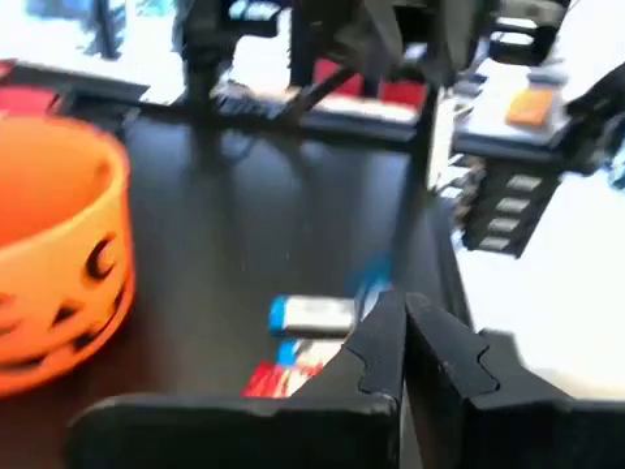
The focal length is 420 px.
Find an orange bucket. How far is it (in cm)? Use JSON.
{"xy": [29, 245], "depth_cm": 21.8}
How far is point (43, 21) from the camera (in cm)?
256.8
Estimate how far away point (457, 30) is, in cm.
18.0
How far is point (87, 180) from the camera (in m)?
0.334
